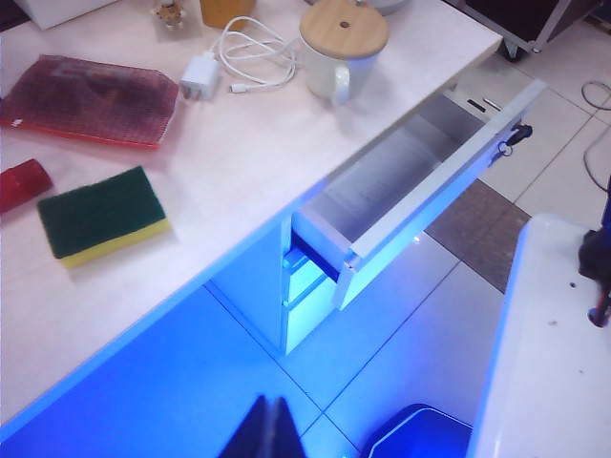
Seen from the camera, does reaching the sponge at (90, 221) from its left put the hand between the white mug and the sponge?
No.
If you kept only the pixel columns with index above width / 2, would the sponge still be visible?
No.
